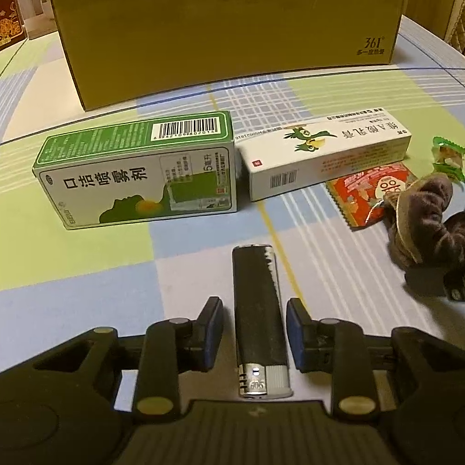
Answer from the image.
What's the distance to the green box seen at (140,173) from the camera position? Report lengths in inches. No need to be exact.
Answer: 7 inches.
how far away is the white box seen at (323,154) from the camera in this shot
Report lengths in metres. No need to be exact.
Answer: 0.21 metres.
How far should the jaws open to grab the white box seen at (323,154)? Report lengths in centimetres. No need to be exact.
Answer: 4 centimetres.
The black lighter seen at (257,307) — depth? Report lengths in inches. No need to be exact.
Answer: 6 inches.
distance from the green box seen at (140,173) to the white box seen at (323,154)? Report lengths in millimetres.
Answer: 111 millimetres.
